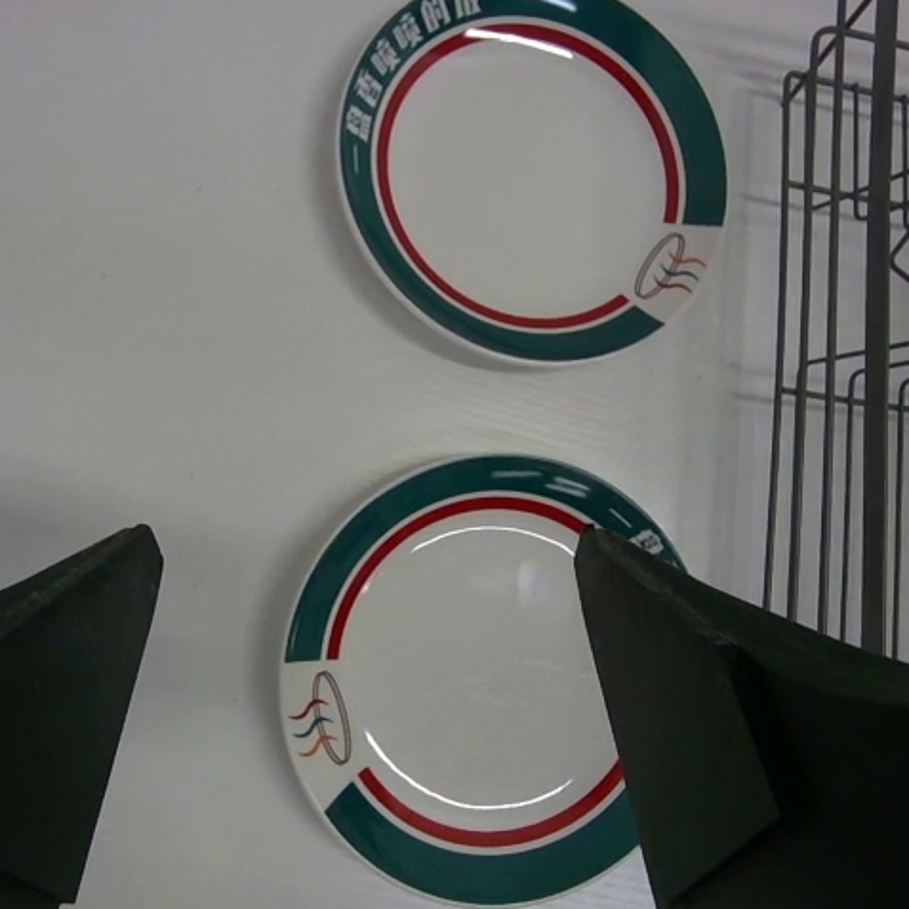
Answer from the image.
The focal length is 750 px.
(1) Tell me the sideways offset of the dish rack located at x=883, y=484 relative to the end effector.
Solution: Right: 25.5 cm
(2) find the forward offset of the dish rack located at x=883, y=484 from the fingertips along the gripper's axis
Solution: 14.6 cm
